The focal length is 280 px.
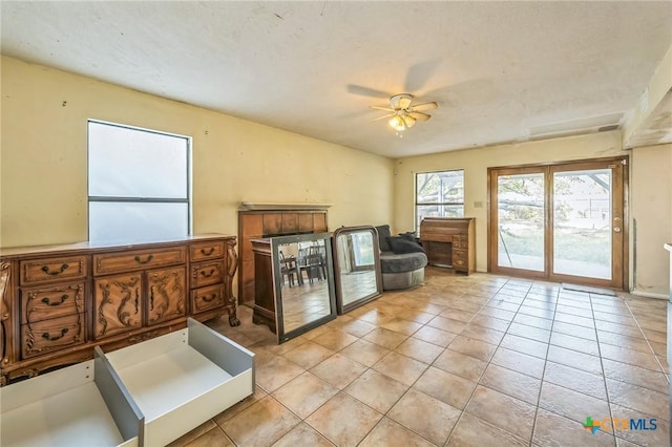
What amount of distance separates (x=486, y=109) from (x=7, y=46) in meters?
4.63

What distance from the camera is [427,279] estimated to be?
5090 mm

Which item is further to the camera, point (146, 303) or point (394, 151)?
point (394, 151)

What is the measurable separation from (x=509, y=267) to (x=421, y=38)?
15.9ft

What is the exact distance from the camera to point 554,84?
2.79 m

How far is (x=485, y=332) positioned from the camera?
9.57ft

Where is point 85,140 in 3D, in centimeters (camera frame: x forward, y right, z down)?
(268, -240, -80)

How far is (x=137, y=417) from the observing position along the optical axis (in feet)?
4.78

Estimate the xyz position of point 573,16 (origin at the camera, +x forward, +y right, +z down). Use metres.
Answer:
(1.80, 1.54, -1.34)

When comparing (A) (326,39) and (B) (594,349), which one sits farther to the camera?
(B) (594,349)

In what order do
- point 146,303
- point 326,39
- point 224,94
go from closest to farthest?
point 326,39 < point 146,303 < point 224,94

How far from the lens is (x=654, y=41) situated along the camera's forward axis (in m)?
2.05

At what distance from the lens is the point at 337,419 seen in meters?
1.73

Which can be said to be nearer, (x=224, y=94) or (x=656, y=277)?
(x=224, y=94)

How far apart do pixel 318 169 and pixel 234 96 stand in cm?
215

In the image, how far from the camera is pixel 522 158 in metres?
5.14

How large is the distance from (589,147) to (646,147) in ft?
2.08

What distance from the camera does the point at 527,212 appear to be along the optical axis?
517 centimetres

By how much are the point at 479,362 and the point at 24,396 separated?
3280 mm

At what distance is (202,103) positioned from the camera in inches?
130

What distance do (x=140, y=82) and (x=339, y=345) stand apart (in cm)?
322

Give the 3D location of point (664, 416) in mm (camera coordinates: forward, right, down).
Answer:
(1733, 2040, 1198)

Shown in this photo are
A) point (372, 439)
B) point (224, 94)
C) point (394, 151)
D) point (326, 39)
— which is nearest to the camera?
point (372, 439)
